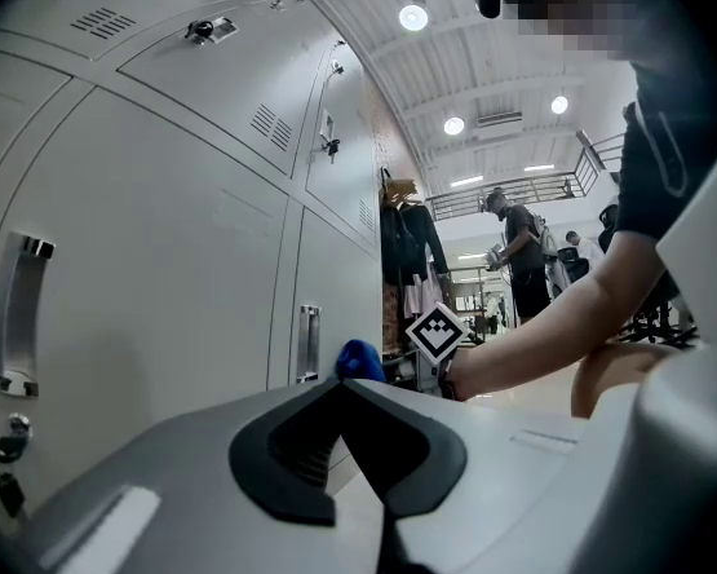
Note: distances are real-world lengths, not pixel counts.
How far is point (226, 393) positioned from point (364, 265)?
35.1cm

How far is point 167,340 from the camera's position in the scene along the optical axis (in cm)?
11.0

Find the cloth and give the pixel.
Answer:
(359, 361)

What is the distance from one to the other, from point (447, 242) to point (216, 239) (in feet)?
14.705

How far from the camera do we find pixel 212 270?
15.2cm

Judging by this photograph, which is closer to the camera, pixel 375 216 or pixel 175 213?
pixel 175 213

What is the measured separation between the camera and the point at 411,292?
1.458 m

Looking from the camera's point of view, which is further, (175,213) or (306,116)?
(306,116)

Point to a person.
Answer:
(522,261)

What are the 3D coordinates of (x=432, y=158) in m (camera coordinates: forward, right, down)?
(3.926, 1.740, -2.941)

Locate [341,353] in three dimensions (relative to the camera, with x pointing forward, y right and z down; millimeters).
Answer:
(313, -27, 111)

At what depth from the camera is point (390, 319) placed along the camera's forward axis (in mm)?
1331

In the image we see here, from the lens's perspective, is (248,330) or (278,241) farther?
(278,241)

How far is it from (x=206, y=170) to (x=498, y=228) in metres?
4.932

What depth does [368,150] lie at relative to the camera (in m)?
0.584

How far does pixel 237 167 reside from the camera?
17.7cm

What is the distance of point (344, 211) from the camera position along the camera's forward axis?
1.250ft

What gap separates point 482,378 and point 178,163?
0.423m

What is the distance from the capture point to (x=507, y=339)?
0.235 metres
